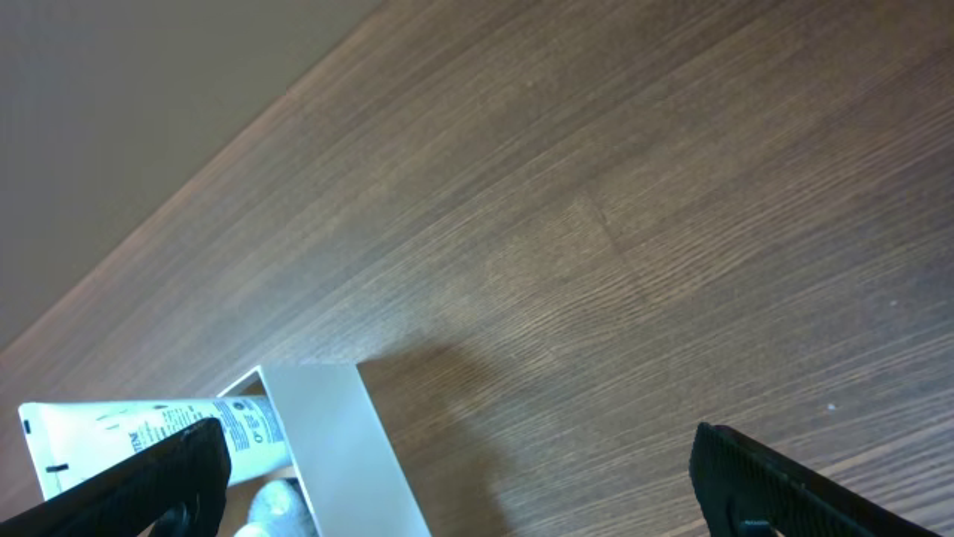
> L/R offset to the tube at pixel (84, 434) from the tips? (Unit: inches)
Left: 8 inches
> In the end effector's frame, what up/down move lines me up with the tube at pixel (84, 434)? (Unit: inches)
Down: 4 inches
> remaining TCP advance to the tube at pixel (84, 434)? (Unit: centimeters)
11 centimeters
